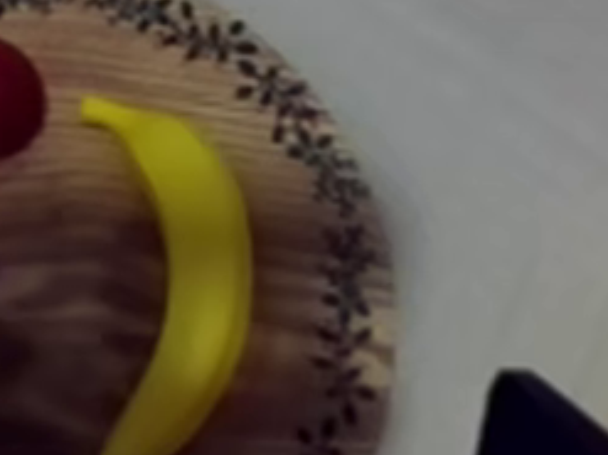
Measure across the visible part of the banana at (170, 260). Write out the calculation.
Actual size: about 12.4 cm
Opposite edges: (162, 115), (181, 446)
Size in pixels = sqrt((181 - 162)^2 + (446 - 115)^2) = 332 px
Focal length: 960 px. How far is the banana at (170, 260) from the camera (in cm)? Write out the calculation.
Depth = focal length * actual size / size in pixels = 960 * 12.4 / 332 = 35.9 cm
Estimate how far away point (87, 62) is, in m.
0.385
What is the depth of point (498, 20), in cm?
41.2
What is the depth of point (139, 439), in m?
0.338
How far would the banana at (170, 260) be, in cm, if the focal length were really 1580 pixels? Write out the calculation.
Depth = focal length * actual size / size in pixels = 1580 * 12.4 / 332 = 59.0 cm
